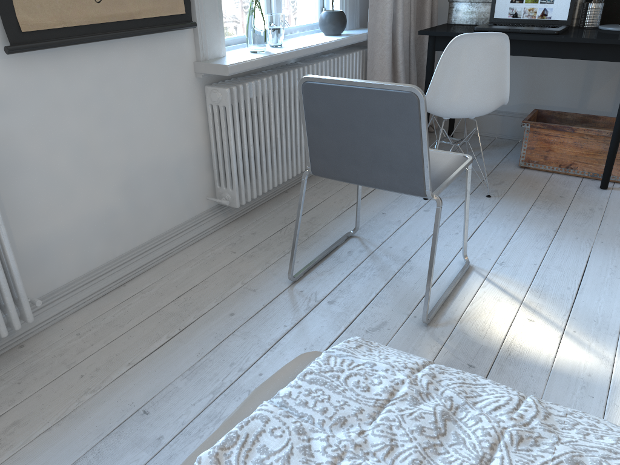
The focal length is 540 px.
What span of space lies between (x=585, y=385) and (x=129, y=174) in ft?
5.66

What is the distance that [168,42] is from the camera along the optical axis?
2090 millimetres

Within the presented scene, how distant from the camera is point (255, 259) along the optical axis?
7.43 ft

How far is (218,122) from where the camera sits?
91.9 inches

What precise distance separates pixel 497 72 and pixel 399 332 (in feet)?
4.68

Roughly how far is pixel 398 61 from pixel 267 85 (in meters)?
1.12

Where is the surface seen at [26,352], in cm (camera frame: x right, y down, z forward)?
(-92, 36, 174)

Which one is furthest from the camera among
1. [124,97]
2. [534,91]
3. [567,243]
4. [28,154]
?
[534,91]

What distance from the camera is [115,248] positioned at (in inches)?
82.8

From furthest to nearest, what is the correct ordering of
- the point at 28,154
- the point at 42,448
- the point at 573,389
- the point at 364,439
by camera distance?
the point at 28,154 > the point at 573,389 > the point at 42,448 > the point at 364,439

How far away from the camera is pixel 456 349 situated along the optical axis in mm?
1716

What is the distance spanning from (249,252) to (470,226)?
1031 millimetres

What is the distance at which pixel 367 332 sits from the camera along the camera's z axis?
70.9 inches

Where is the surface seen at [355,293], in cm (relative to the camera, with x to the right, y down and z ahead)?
(17, 19, 202)

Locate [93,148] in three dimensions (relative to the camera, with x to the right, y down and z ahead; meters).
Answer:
(-0.77, -0.34, 1.91)

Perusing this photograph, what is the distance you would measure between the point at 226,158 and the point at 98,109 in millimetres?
624

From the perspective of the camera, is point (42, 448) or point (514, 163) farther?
point (514, 163)

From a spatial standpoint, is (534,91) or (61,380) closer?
(61,380)

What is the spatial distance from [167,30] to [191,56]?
0.65 feet

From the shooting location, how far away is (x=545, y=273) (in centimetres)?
212

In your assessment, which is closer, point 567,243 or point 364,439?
point 364,439

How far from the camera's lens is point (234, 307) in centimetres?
195

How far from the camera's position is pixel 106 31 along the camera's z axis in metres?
1.81
